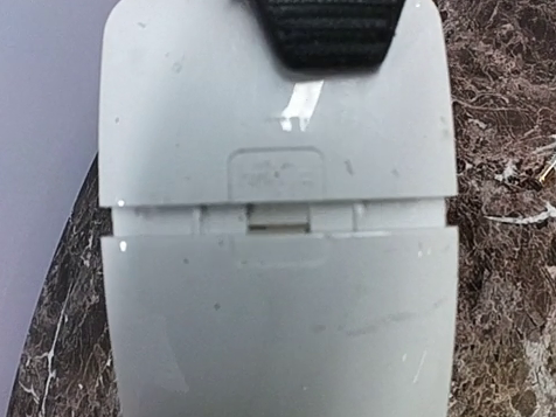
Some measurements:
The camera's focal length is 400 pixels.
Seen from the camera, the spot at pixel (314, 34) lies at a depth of 5 centimeters.
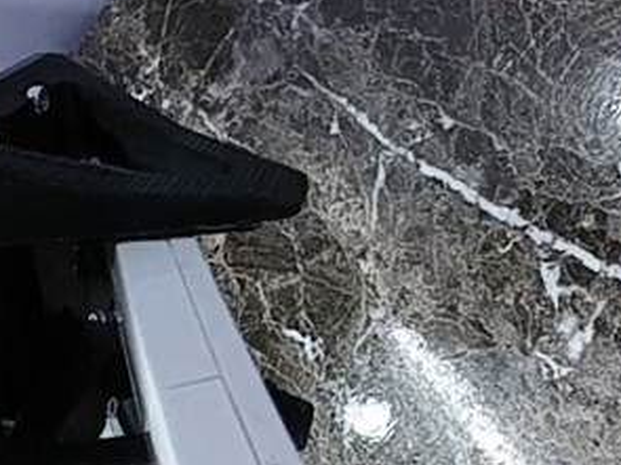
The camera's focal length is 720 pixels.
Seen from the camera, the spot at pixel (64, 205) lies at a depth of 12 centimeters.
